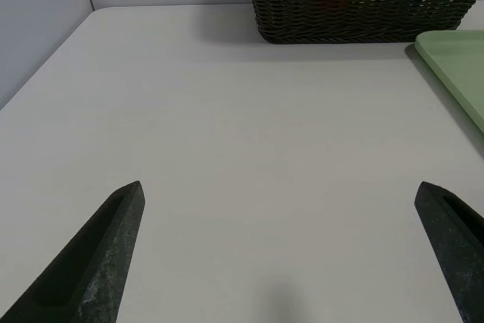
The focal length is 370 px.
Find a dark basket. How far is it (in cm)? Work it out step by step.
Location: (297, 21)
Endpoints: (256, 21), (459, 21)
Span in pixels = 459 - 256 = 203 px
Real span ≈ 23.1 cm
Depth = focal length * real span / span in pixels = 370 * 23.1 / 203 = 42.1 cm
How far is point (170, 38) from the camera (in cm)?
45.7
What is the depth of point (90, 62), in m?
0.416
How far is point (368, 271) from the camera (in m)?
0.210
